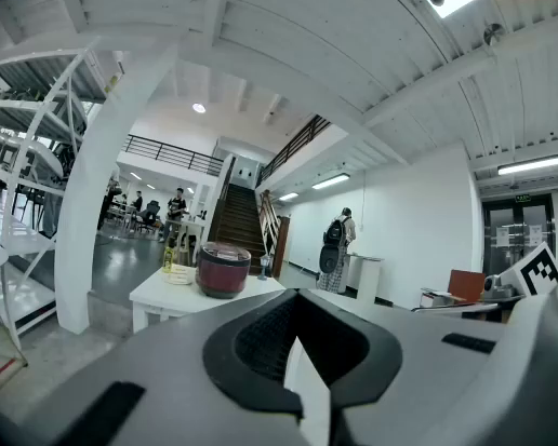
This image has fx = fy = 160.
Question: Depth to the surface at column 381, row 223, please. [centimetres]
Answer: 267.6 cm.

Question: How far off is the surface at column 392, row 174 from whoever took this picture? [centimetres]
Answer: 255.9 cm.

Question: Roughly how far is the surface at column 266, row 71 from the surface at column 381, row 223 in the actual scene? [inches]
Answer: 115.6 in.

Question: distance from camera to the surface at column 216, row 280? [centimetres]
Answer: 68.7 cm.

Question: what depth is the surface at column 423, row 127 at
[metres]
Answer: 1.584 m.

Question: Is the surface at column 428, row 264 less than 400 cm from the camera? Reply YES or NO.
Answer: YES.

